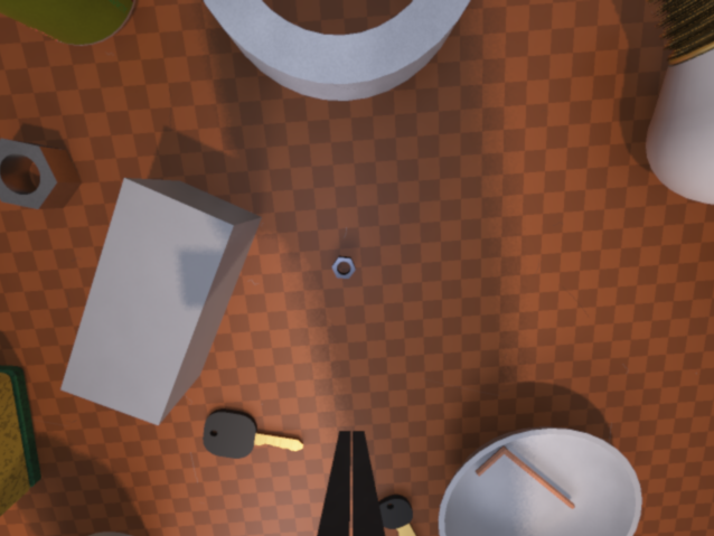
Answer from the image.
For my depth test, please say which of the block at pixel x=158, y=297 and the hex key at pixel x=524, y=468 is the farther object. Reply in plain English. The hex key, it's more distant.
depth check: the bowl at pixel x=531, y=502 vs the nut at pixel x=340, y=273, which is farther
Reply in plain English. It would be the bowl.
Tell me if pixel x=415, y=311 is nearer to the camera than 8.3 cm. No.
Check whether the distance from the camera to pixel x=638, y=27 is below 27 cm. Yes.
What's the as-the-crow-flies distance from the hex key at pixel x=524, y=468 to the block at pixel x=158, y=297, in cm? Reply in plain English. Roughly 19.4 cm.
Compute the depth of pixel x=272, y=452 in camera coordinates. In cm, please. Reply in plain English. It's about 18.8 cm away.
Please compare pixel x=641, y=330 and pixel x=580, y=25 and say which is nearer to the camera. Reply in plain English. I'd say pixel x=580, y=25.
